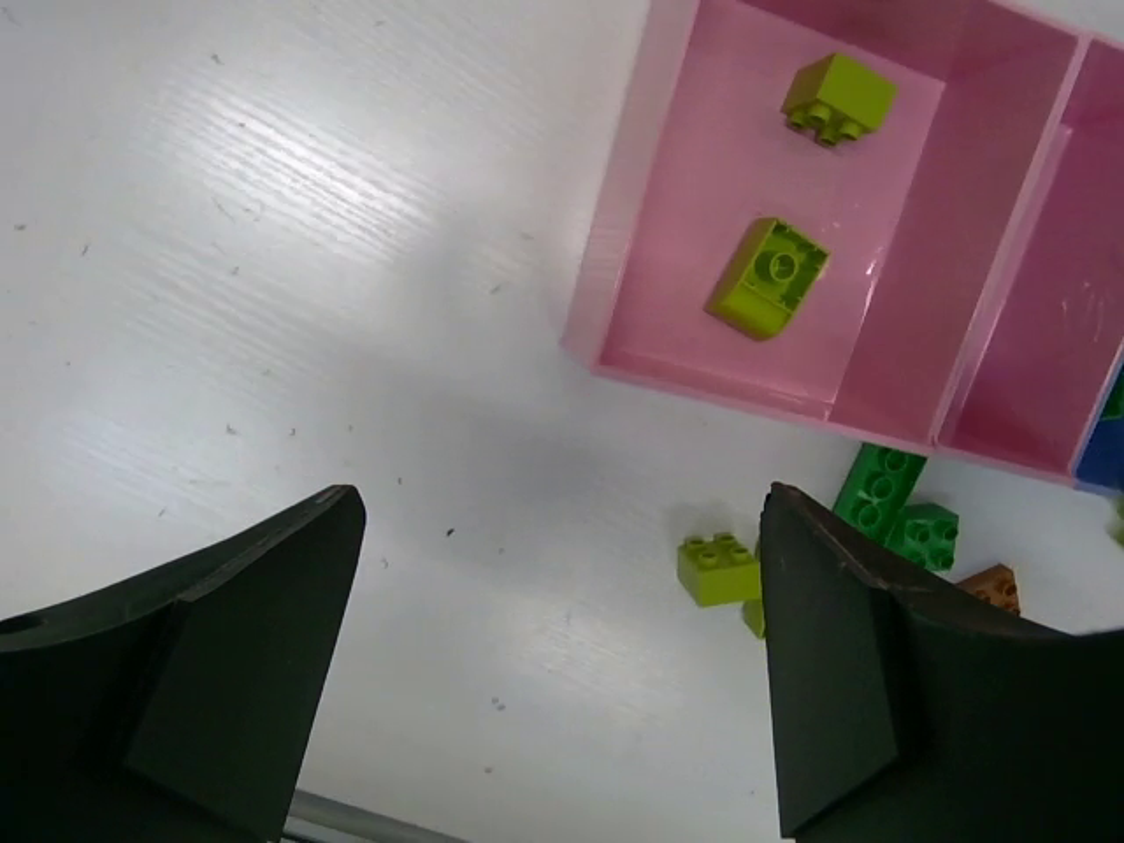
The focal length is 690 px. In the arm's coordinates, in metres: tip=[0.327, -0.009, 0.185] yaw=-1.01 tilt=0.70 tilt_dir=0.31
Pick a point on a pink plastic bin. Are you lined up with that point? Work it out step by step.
Pink plastic bin: at (931, 209)
Where the gripper would land if lowered straight down: (472, 388)
Offset right in the image ≈ 0.206 m
Offset up in the image ≈ 0.082 m
Image right, in the arm's axes = (cos(yaw), sin(yaw)) = (cos(-1.01), sin(-1.01)) = (0.532, -0.847)
Image up, in the arm's axes = (-sin(yaw), cos(yaw)) = (0.847, 0.532)
Move = offset right · image right + offset up · image up = 0.206 · (0.532, -0.847) + 0.082 · (0.847, 0.532) = (0.179, -0.131) m
New position = tip + move = (0.327, -0.009) + (0.179, -0.131) = (0.506, -0.140) m
Length of the move = √(0.179² + (-0.131)²) = 0.222 m
Lined up (within 0.02 m)? 0.222 ≥ 0.02, so no
